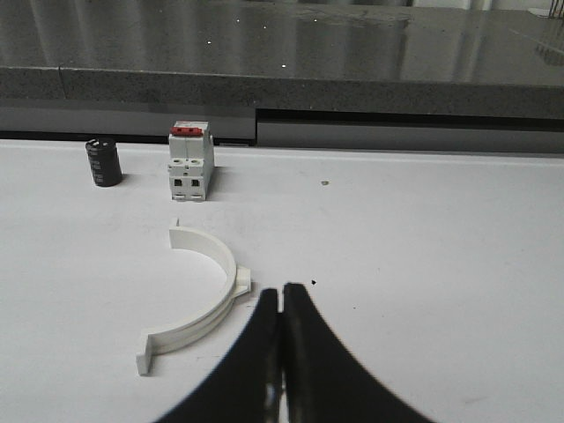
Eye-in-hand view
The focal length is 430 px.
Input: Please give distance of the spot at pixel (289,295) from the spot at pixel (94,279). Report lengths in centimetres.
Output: About 29.7 centimeters apart.
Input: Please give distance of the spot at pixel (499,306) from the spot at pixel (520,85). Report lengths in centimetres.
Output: About 29.6 centimeters apart.
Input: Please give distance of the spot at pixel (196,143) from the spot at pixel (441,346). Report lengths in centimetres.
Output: About 28.8 centimeters apart.
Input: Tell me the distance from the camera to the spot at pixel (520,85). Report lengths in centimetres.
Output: Maybe 51.3 centimeters.
